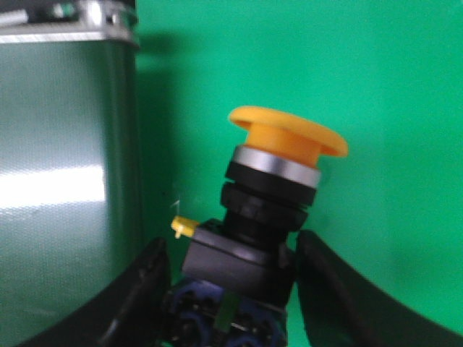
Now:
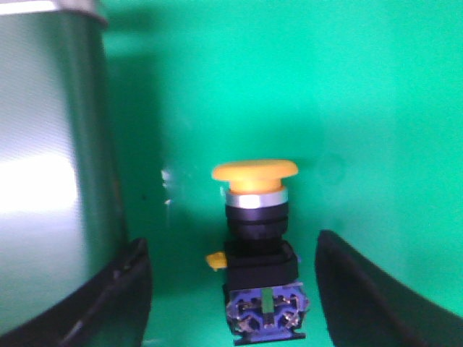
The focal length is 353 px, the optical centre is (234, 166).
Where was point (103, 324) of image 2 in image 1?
on the gripper
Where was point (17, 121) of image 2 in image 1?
[64, 124]
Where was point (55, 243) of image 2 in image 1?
[86, 225]
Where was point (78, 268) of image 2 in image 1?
[103, 246]
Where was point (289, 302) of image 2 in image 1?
moved
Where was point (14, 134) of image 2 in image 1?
[60, 134]
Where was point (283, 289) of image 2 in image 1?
moved
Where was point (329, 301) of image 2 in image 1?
on the gripper
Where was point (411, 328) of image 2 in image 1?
on the gripper
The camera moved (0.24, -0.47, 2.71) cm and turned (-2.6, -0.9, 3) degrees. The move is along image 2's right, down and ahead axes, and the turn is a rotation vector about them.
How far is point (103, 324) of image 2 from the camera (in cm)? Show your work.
Match in image 1: it moves with the camera, so can't triangulate
Depth by eye ~ 7.8 cm
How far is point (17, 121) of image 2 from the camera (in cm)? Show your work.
Match in image 1: (64, 124)
Lens distortion: small
With the camera's turn undone = (64, 124) rotated by (2.6, 0.9, -3) degrees = (67, 117)
Parallax in x = 67 - 17 = 50 px
Pixels from centre = 67 - 234 = -167 px
Depth = (focal length * move right - pixels from centre * move ahead) / parallax = (353 * 0.24 - (-167) * 2.71) / 50 = (84.72 - (-452.57)) / 50 = 537.29 / 50 = 10.7 cm
